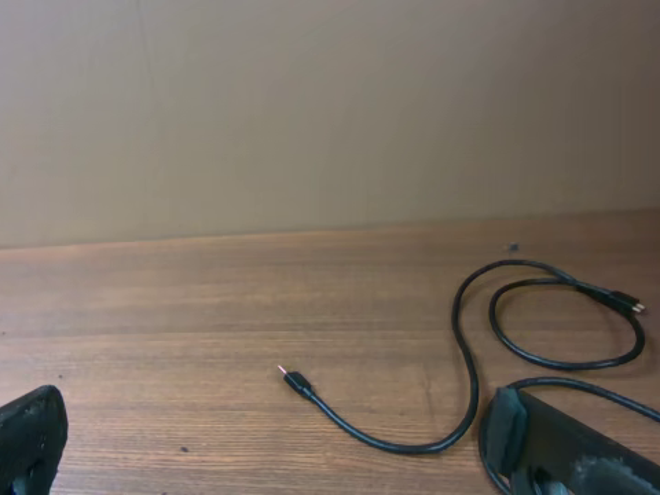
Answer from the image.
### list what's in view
Black cabling with connectors, a brown wood-look surface, a plain beige wall, and dark gripper parts at the lower edges.

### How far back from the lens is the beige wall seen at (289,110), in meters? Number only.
0.567

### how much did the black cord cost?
Can't tell the cord's price from a photo.

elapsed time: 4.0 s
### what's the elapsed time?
Elapsed time is 4.0 s.

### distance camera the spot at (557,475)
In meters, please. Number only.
0.079

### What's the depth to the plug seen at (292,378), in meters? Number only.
0.361

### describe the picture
A wrist or gripper camera view of black cabling curving across a brown wood-grain surface, with a plain pale wall behind and dark gripper fingers at the bottom corners.

